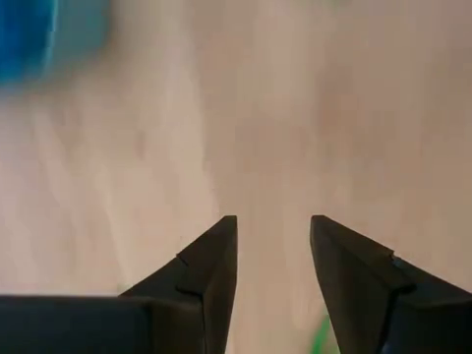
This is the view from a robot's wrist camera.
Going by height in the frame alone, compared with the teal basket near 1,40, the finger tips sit lower.
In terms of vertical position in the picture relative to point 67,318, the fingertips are further up.
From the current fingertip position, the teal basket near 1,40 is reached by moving 16.6 centimetres left, 7.0 centimetres up and 12.2 centimetres forward.
